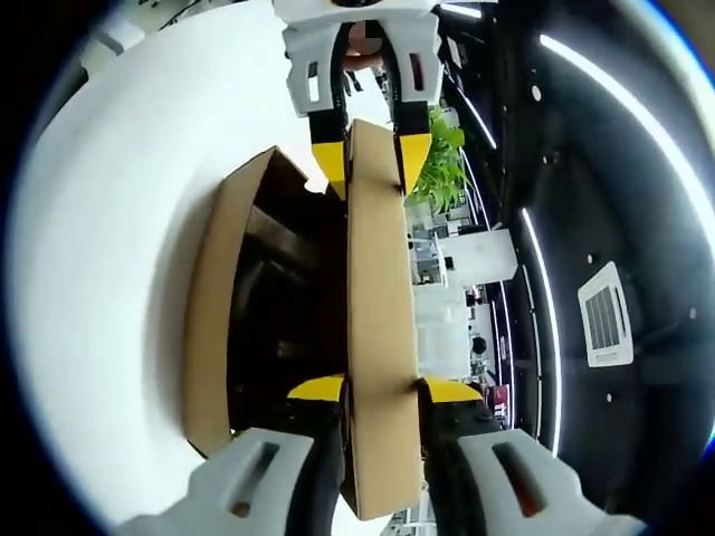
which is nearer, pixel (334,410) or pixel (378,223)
pixel (334,410)
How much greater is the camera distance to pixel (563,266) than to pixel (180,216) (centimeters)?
269.0
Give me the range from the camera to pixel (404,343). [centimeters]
12.1
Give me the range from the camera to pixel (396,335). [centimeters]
12.1
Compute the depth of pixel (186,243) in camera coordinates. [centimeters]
15.2
